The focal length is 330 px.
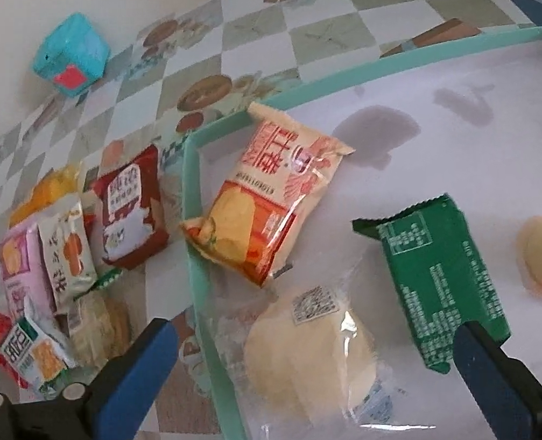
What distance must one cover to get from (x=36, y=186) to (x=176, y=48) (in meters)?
0.206

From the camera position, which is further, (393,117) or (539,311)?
(393,117)

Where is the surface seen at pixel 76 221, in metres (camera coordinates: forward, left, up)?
(0.218, 0.147, -0.001)

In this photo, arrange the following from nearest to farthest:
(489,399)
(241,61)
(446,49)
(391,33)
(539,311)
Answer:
(489,399), (539,311), (446,49), (391,33), (241,61)

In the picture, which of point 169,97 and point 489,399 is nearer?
point 489,399

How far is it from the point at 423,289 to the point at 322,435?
0.291 ft

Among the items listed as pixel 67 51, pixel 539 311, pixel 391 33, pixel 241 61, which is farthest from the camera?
pixel 67 51

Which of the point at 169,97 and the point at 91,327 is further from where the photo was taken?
the point at 169,97

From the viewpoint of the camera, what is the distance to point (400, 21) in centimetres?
22.8

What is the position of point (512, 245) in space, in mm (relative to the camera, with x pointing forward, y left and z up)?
(138, -124, -13)

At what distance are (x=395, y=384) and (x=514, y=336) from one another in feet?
0.210

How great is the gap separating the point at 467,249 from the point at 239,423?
0.135 m

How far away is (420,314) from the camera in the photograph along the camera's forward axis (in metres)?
0.121

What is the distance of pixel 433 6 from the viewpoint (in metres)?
0.224

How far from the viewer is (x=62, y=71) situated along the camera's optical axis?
1.095 ft

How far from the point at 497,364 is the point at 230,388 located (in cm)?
12.3

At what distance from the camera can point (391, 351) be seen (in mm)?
142

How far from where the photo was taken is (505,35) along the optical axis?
15.9 centimetres

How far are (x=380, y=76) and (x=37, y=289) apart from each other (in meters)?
0.306

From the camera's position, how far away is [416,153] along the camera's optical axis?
0.581 ft

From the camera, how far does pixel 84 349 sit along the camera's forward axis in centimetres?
18.5

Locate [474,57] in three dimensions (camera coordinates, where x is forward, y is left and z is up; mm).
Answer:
(177, -136, 115)

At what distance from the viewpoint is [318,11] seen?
0.878ft
